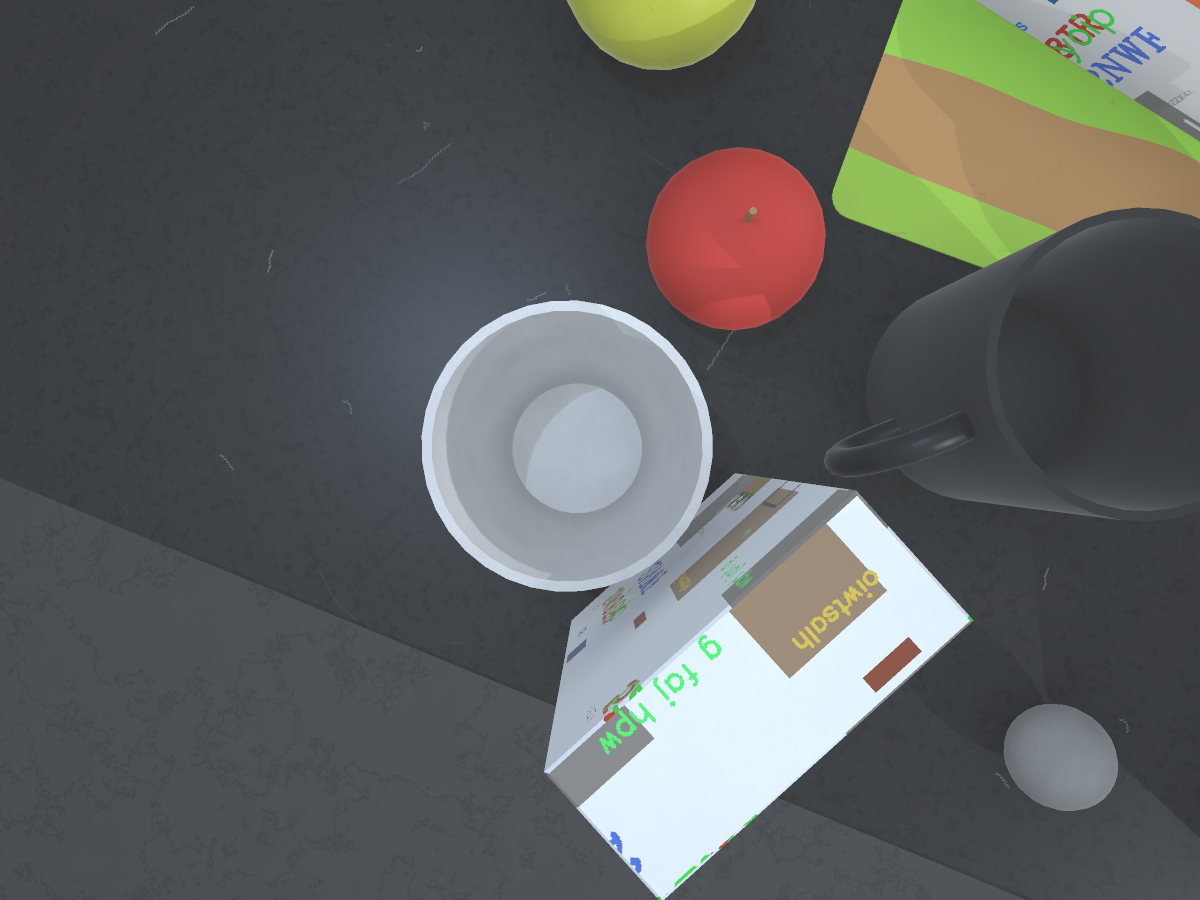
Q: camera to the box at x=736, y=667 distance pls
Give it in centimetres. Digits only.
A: 18.9
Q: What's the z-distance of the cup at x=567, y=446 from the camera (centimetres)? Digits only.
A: 36.1
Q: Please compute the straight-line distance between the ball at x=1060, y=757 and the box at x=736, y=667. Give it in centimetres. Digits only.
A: 20.9
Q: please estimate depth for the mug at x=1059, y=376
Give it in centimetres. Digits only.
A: 36.0
